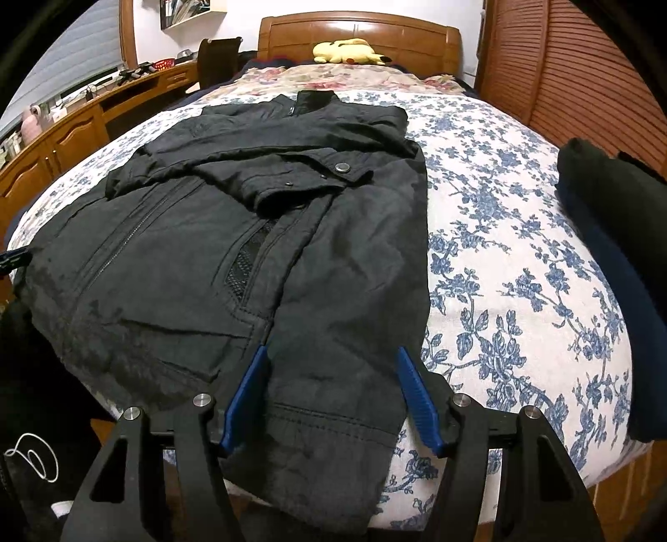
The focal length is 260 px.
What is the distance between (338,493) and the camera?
0.082m

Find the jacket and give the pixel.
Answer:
(249, 233)

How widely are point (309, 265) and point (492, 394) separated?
5.03 inches

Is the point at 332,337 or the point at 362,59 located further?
the point at 362,59

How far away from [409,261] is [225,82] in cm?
151.0

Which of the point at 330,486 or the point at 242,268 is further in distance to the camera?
the point at 242,268

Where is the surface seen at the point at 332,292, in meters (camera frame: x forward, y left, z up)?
(0.143, 0.000, -0.010)

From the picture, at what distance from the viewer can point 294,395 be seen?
110mm

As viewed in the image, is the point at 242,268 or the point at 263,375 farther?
the point at 242,268

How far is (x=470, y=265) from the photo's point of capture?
16.0 cm

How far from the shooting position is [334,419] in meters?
0.102

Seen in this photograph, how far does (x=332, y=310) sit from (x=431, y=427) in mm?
81

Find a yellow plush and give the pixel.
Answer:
(348,51)

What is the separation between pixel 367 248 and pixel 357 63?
165.6 cm

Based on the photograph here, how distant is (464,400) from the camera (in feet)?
0.236

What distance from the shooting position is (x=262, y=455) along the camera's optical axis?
93 mm

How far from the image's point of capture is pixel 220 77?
99.1 cm

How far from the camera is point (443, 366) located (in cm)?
11.8

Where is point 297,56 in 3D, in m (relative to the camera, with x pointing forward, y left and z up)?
(1.248, 0.223, 1.456)
